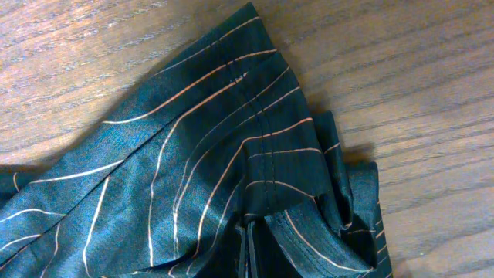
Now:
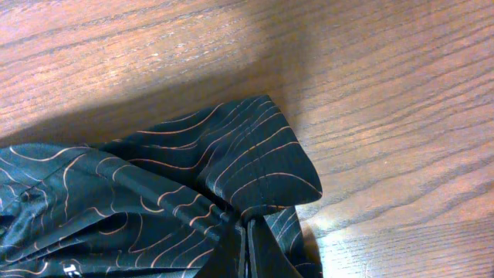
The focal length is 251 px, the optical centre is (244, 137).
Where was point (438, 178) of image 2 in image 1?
out of view
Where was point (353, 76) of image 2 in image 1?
out of view
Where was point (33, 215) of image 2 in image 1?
out of view
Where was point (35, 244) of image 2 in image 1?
out of view
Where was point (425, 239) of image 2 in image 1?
out of view
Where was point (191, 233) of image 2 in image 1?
out of view
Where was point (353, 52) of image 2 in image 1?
out of view
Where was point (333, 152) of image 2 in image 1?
[485, 154]
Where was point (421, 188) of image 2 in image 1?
out of view
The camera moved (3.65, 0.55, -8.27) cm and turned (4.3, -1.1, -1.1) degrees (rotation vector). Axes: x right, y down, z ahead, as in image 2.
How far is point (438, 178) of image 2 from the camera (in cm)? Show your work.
In image 1: out of view, so can't triangulate
Estimated depth ≈ 18.1 cm
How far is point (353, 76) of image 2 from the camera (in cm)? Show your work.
In image 1: out of view, so can't triangulate
Estimated depth ≈ 16.6 cm
